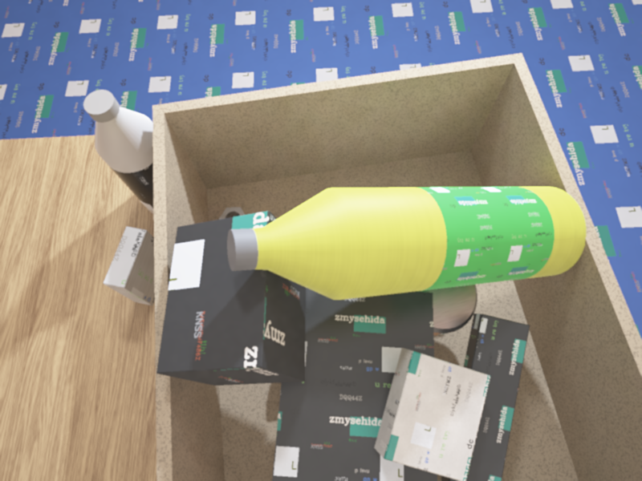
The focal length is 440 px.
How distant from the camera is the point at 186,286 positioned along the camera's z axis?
0.363 metres

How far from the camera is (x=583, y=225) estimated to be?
15.69 inches

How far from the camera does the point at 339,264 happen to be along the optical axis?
0.314 m

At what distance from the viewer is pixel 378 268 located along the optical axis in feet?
1.054

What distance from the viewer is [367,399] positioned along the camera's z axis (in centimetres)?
39.6

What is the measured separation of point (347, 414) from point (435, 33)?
1619mm

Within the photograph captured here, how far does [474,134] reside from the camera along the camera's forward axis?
0.594 m

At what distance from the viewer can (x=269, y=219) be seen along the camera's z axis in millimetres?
364

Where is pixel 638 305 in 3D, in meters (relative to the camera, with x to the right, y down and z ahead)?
(0.899, 0.183, 1.258)

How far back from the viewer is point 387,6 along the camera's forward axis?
67.47 inches

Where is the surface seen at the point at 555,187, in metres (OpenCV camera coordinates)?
(0.229, -0.052, 0.434)

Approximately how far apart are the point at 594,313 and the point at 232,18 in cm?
170.9

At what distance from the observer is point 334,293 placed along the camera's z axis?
1.093 feet

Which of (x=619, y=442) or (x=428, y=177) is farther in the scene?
(x=428, y=177)

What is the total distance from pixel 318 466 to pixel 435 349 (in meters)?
0.216

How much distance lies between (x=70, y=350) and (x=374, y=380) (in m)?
0.384

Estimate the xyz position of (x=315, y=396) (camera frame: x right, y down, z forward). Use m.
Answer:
(-0.005, 0.139, 0.396)

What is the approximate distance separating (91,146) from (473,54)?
1417mm

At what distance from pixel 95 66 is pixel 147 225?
4.434 feet

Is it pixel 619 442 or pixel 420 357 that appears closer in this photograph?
pixel 420 357

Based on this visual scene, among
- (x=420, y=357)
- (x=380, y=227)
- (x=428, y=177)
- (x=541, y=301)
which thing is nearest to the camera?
(x=380, y=227)

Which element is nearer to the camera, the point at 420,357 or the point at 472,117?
the point at 420,357

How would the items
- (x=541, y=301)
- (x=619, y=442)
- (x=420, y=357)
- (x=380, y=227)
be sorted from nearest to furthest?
(x=380, y=227)
(x=420, y=357)
(x=619, y=442)
(x=541, y=301)
